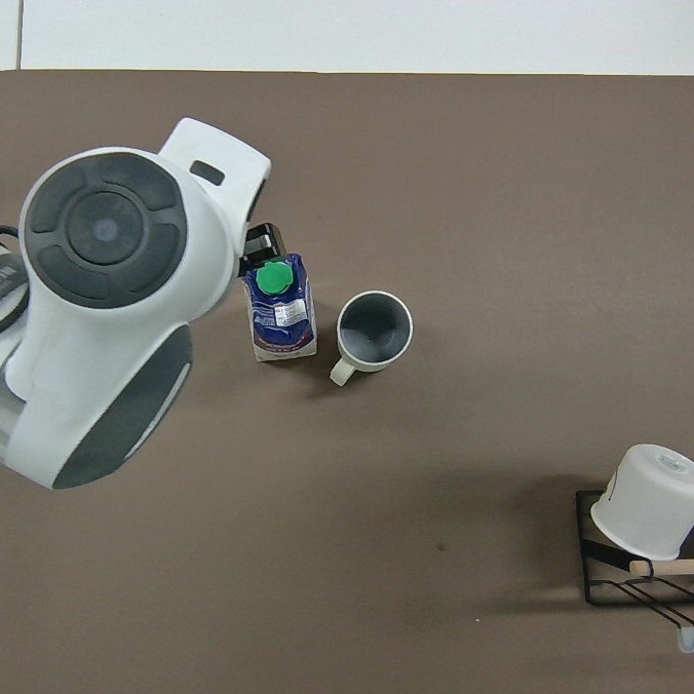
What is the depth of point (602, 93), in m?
0.892
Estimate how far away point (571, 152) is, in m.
0.883
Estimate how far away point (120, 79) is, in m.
0.894
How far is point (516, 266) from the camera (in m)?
0.873
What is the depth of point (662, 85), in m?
0.891
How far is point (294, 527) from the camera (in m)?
0.839
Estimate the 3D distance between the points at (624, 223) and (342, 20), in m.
0.446
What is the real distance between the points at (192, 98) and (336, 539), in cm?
57.8
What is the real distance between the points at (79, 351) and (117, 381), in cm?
2.7
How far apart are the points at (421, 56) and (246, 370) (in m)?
0.464
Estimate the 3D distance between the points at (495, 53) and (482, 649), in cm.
73.9
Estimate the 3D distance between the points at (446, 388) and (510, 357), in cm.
8.7
